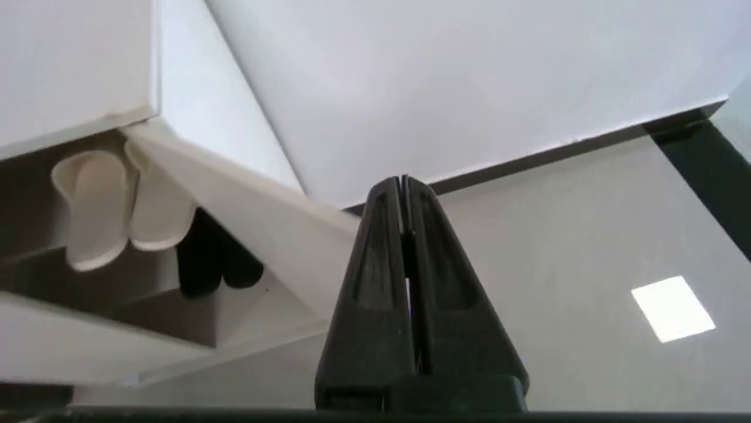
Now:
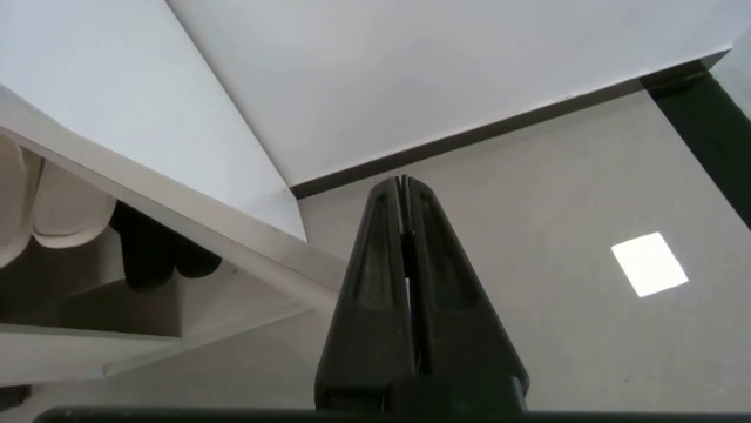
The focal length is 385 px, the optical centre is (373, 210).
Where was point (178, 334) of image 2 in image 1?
[214, 344]
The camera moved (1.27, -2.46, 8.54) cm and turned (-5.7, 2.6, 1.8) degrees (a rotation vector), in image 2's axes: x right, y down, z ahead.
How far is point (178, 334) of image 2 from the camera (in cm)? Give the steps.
Same point in image 1: (214, 344)
Lens distortion: small
With the camera's turn undone = (214, 344) rotated by (5.7, -2.6, -1.8) degrees = (202, 310)
Shift in x = 202 − 178 = 24 px
Pixels from centre = 202 − 373 = -171 px
Depth = (focal length × move right − pixels from centre × move ahead) / shift = (385 × 1.27 − (-171) × 8.54) / 24 = (488.95 − (-1460.34)) / 24 = 1949.29 / 24 = 81.2 cm
